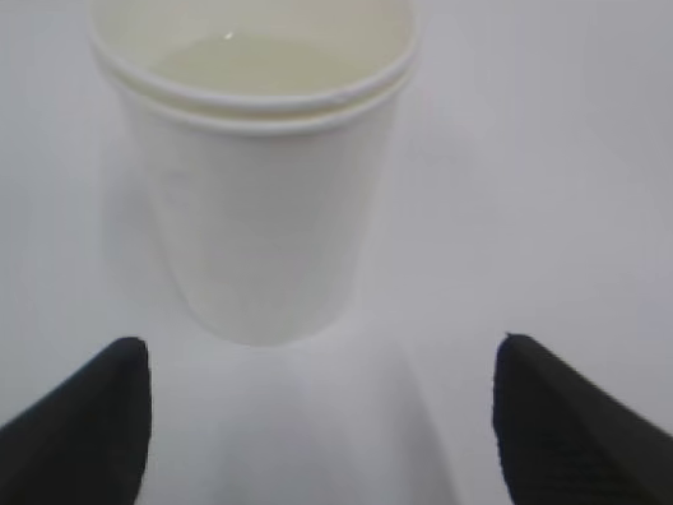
closest to cam between point x=157, y=290 and point x=425, y=483?
point x=425, y=483
Estimate how far from the lens point x=273, y=464 is. (in mm)
155 mm
Point x=165, y=503 and point x=411, y=138: which is further from the camera?
point x=411, y=138
